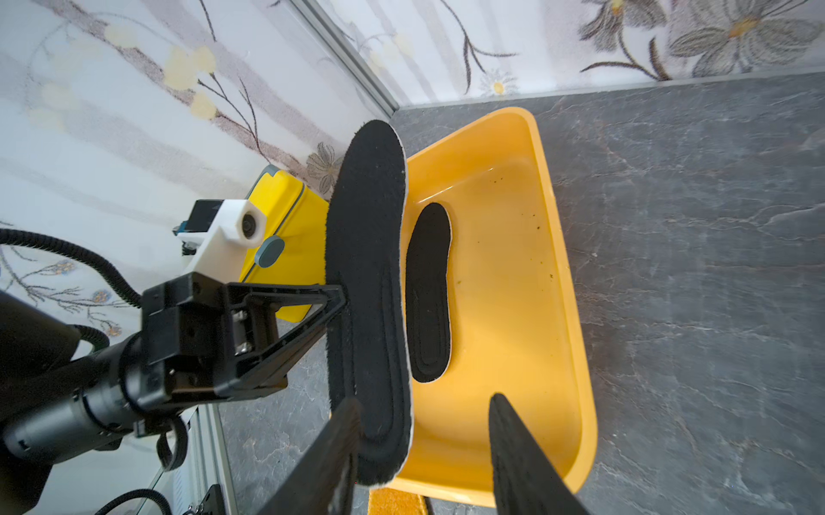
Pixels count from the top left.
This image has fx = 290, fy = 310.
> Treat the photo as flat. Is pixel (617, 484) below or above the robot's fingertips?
below
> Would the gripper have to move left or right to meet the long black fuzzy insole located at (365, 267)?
left
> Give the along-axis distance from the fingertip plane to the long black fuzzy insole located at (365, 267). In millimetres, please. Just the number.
116
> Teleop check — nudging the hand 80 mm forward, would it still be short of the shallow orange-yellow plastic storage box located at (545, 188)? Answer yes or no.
yes
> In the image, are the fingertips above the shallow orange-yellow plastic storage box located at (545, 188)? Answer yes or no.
no
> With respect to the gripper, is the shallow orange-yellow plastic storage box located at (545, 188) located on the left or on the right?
right
